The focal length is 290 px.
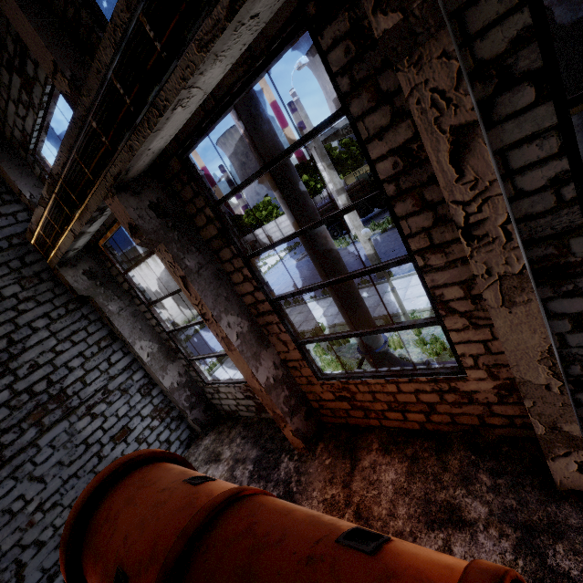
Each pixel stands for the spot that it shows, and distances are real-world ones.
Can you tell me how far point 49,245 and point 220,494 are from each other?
6873 millimetres

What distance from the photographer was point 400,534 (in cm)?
435

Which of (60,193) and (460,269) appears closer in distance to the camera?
(460,269)

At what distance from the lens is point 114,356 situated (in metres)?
8.26

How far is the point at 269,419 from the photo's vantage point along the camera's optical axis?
831cm

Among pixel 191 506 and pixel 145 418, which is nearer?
pixel 191 506

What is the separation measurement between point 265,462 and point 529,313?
251 inches

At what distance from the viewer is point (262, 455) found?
7.20 meters

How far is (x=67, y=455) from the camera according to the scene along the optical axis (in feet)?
23.2

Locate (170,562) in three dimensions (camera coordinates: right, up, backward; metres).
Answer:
(-1.38, -3.07, -3.30)

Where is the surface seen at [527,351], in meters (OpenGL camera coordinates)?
(2.44, -0.62, -3.01)

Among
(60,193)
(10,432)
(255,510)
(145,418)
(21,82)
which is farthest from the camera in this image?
(145,418)

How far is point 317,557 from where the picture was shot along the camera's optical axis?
8.70ft

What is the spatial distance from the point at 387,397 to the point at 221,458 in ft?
16.8

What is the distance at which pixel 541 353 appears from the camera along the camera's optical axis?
296 cm

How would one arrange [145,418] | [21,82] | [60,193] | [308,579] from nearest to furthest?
[308,579]
[60,193]
[21,82]
[145,418]

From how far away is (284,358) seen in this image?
6462 mm

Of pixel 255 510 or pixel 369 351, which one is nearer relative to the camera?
pixel 255 510

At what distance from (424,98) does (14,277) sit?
922cm

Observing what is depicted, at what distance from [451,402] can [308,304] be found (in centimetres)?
1154

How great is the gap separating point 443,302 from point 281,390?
3807mm

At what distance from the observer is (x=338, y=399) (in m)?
6.28

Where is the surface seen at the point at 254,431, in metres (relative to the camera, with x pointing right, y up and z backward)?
(-1.05, -3.92, -8.20)
